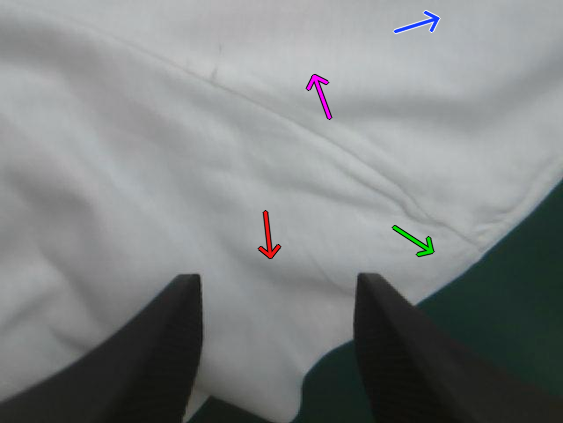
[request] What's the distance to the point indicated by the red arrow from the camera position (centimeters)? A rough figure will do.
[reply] 15
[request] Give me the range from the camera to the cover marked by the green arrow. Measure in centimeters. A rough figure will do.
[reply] 16
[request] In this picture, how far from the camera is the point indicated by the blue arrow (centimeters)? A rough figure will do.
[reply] 15
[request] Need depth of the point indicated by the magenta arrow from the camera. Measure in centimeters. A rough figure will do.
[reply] 15
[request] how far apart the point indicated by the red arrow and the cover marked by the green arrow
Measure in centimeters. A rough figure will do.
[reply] 6
